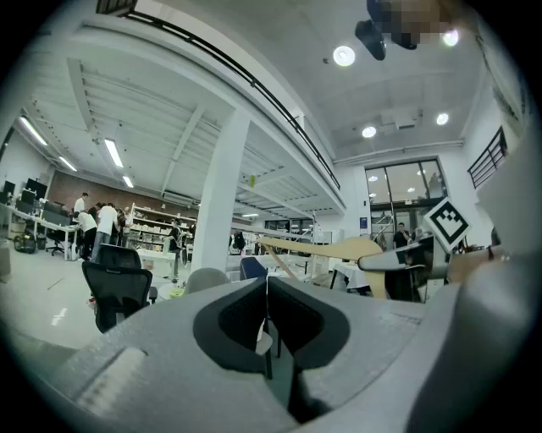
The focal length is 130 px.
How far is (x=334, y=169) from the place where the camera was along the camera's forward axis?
5355mm

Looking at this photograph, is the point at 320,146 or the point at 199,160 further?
the point at 320,146

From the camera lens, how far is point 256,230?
55.17 inches

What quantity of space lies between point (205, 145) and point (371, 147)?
619.6 cm

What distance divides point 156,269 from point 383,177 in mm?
8895

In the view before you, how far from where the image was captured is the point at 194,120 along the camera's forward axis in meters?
1.307

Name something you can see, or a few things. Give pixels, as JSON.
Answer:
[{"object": "hanger", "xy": [322, 251]}]

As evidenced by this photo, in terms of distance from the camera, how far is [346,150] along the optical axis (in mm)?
4826

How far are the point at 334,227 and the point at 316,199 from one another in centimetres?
177.9

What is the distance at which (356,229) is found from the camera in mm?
4507

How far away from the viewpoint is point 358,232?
4452mm

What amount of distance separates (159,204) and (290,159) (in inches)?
192.30

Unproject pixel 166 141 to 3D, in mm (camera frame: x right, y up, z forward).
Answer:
(-1913, 1375, 1824)

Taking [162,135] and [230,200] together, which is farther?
[162,135]

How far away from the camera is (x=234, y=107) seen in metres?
1.119

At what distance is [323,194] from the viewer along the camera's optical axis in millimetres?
3264

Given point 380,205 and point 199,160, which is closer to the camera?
point 199,160

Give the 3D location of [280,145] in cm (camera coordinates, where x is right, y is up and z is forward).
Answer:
(17.4, 98.4, 166.6)
